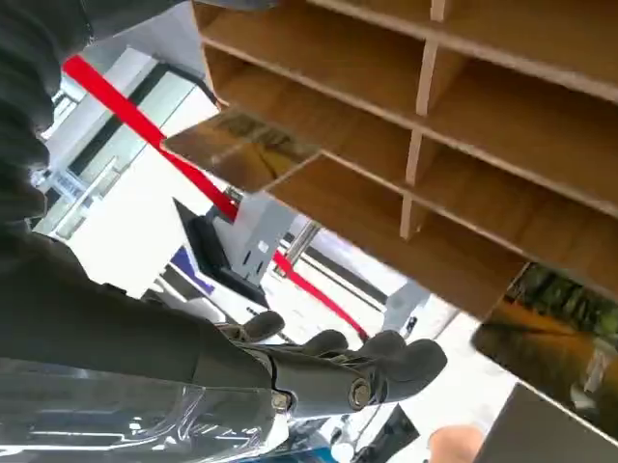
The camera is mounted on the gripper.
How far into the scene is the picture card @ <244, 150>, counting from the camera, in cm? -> 16.1 centimetres
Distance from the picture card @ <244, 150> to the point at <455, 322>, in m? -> 0.862 metres
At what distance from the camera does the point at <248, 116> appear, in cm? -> 17.9 centimetres
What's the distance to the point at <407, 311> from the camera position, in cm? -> 362.7 centimetres
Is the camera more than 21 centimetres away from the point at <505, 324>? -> No
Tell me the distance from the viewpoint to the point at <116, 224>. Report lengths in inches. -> 130.2 inches
